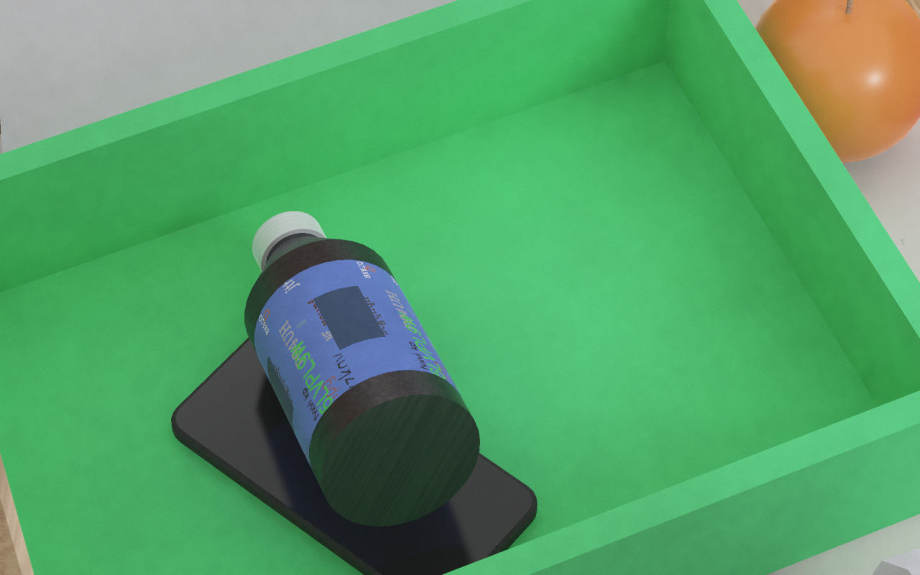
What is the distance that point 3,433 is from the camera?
1.118 m

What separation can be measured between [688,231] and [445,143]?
114mm

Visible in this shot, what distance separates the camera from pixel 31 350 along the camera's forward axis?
3.744 ft

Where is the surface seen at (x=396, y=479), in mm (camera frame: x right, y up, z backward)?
(-24, -72, -1036)

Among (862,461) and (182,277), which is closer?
(862,461)

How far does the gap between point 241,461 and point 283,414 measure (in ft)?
0.090

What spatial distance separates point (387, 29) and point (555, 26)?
0.251 feet

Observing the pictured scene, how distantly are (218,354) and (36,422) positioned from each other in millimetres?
79

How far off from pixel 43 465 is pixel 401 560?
0.153 m

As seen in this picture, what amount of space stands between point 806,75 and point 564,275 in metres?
0.131

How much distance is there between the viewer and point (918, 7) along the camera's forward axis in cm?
239.8

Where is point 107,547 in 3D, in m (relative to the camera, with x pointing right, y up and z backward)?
(-0.139, -0.102, -1.088)

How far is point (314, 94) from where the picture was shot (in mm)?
1142

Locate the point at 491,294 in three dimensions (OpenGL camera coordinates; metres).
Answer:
(0.013, -0.003, -1.155)

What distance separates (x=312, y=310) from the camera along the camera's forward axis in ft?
3.471

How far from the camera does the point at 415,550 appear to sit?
3.531 ft

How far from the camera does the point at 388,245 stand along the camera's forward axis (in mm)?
1170

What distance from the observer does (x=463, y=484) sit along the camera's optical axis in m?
1.049

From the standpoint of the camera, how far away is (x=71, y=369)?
113.6 cm

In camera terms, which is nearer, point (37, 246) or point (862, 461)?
point (862, 461)
